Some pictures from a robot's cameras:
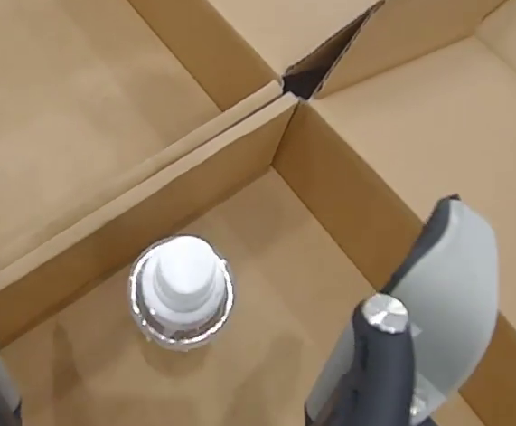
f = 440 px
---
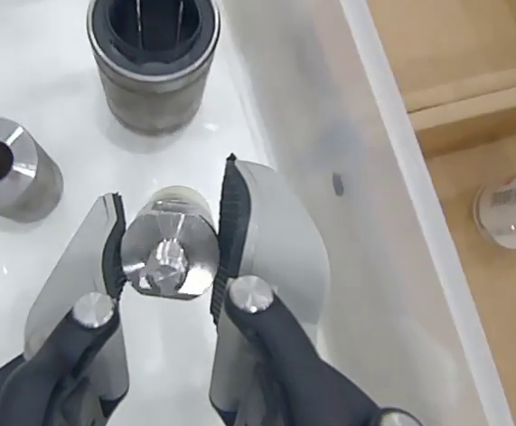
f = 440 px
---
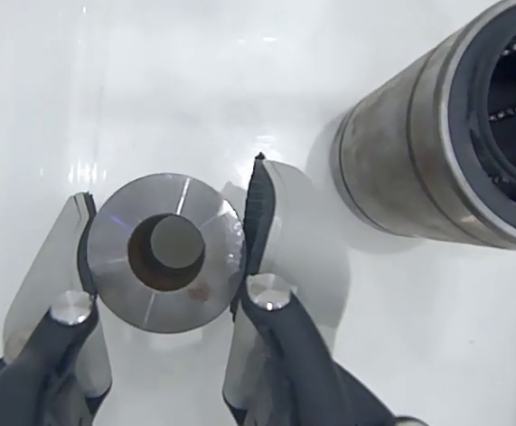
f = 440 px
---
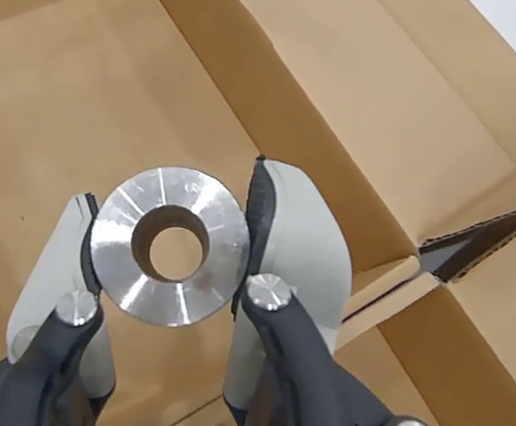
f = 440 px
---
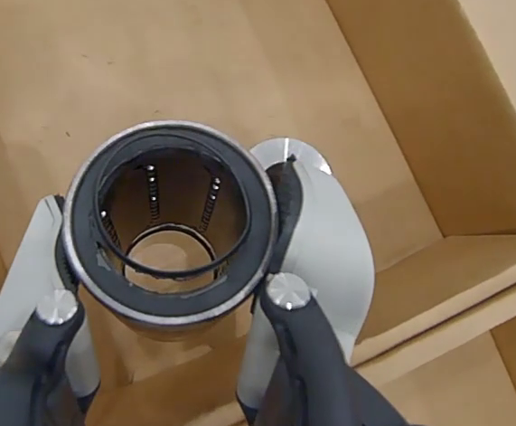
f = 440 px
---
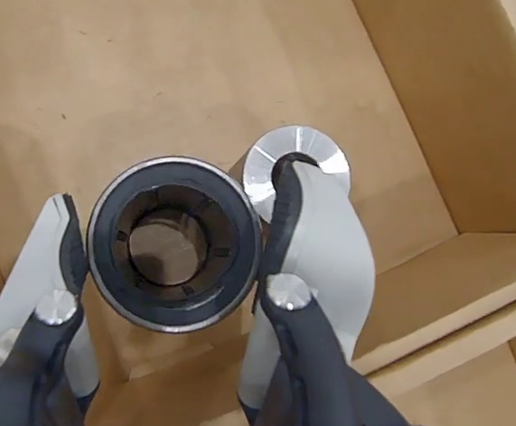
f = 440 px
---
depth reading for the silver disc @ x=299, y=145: 0.153 m
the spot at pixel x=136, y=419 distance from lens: 0.143 m
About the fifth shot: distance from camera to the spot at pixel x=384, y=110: 0.230 m
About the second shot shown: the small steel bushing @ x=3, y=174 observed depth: 0.167 m
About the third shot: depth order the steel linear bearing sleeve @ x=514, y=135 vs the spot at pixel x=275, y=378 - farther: The steel linear bearing sleeve @ x=514, y=135
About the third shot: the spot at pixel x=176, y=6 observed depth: 0.149 m
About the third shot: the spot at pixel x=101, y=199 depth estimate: 0.146 m
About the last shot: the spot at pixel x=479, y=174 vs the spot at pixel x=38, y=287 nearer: The spot at pixel x=38, y=287
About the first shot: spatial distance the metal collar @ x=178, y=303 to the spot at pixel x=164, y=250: 0.017 m
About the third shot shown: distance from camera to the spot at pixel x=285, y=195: 0.110 m
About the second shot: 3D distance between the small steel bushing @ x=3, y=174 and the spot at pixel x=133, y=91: 0.066 m
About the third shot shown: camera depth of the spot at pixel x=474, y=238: 0.099 m
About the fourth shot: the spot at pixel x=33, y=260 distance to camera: 0.228 m
